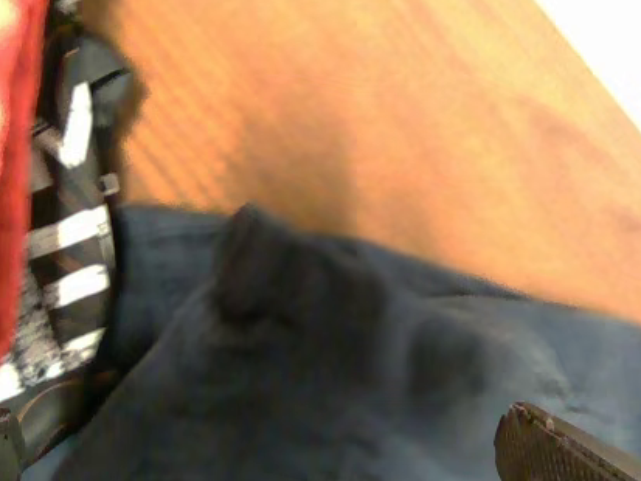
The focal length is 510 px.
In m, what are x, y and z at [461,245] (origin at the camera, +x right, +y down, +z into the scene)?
(0.079, 0.003, 0.300)

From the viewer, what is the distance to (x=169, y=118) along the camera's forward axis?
236 mm

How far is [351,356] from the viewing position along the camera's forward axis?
0.23 meters

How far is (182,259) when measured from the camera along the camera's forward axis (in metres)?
0.22

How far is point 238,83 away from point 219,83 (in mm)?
10

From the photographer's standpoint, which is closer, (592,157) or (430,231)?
(430,231)

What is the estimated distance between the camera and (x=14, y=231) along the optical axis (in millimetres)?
150

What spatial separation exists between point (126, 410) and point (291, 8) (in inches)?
9.21

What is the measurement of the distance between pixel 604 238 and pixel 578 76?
131 mm

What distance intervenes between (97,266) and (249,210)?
0.08m

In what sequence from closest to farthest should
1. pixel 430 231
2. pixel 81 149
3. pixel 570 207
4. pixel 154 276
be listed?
pixel 81 149 < pixel 154 276 < pixel 430 231 < pixel 570 207

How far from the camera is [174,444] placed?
0.618ft

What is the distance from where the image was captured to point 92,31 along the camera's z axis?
0.23 metres

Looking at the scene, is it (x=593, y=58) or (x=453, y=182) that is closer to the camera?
(x=453, y=182)

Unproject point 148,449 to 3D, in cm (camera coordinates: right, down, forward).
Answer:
(-6.6, 8.0, 18.3)

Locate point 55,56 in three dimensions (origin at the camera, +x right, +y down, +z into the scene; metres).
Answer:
(-0.098, -0.068, 0.176)

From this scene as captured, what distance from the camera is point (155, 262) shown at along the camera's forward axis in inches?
8.28

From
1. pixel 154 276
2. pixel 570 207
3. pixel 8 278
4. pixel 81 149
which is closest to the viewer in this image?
pixel 8 278

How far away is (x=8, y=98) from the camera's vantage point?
138mm

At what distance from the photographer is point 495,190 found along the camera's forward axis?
0.33m

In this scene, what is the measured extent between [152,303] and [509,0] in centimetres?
35.0

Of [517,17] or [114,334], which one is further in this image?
[517,17]

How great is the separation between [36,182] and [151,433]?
0.338 ft
